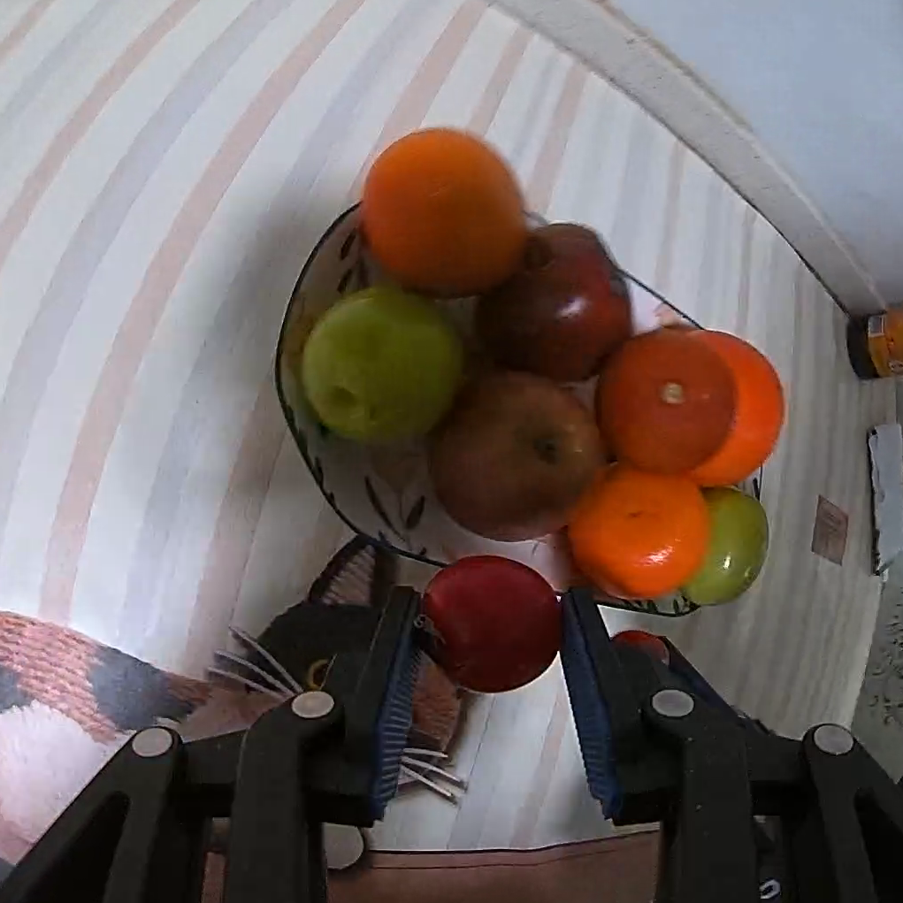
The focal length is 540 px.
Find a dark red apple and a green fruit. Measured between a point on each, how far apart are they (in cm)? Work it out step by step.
Dark red apple: at (490, 610), depth ≈ 11.0 cm
Green fruit: at (382, 359), depth ≈ 16.0 cm
Difference across the image ≈ 6.9 cm
Depth difference = 16.0 - 11.0 = 5.0 cm
Distance = sqrt(difference across the image^2 + depth difference^2) = sqrt(6.9^2 + 5.0^2) = 8.5 cm
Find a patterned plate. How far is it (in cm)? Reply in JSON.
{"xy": [377, 486], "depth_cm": 20.5}
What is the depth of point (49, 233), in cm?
15.2
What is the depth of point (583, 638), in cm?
9.9
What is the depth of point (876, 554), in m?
0.459
